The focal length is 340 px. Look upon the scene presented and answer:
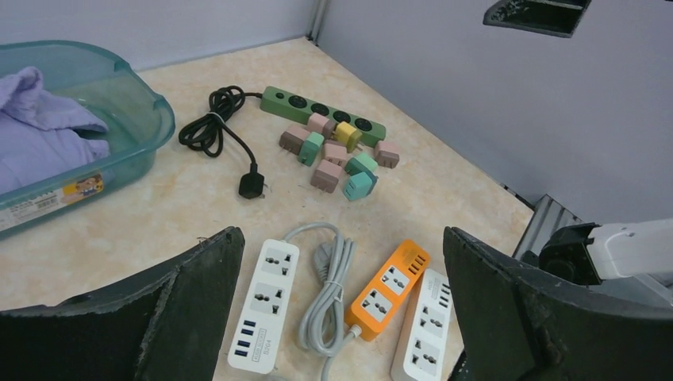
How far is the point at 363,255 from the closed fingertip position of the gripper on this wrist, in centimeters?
37.5

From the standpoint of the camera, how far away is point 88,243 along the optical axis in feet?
1.312

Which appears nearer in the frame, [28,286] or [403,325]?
[28,286]

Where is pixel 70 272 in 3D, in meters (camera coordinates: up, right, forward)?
(-0.091, -0.300, 0.374)

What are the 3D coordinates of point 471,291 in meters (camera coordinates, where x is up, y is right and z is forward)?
(-0.035, 0.044, 0.117)

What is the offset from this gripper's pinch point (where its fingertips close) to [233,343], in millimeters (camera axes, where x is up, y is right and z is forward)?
(-139, -113, 205)

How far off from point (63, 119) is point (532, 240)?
78.4cm

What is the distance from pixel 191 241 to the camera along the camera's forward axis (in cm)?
44.2

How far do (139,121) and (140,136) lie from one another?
0.077ft

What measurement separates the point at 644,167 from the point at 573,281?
1.199 ft

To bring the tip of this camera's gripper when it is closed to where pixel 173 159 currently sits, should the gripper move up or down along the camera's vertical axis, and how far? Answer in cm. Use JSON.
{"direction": "up", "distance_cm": 6.7}

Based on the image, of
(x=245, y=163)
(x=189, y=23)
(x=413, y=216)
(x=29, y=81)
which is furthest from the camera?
(x=189, y=23)

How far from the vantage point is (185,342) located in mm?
94

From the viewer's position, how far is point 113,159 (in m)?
0.387

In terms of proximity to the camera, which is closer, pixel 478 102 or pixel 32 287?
pixel 32 287

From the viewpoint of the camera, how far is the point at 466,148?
33.28 inches

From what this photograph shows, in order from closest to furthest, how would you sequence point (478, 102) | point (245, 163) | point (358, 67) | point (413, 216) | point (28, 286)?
1. point (28, 286)
2. point (245, 163)
3. point (413, 216)
4. point (478, 102)
5. point (358, 67)

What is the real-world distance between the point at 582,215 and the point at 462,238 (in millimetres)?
787

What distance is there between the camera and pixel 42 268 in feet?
1.207

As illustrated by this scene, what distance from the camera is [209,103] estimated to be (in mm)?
621

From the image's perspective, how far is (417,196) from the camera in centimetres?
63.9

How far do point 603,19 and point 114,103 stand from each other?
0.818m

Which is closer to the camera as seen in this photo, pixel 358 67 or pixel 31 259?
pixel 31 259

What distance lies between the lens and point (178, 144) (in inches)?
21.20

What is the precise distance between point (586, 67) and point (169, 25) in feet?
2.545

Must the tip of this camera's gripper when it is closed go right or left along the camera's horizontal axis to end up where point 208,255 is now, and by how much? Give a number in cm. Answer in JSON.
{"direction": "left", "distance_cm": 4.4}

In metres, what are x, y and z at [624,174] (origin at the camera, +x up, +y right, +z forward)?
(0.032, 0.554, 0.666)
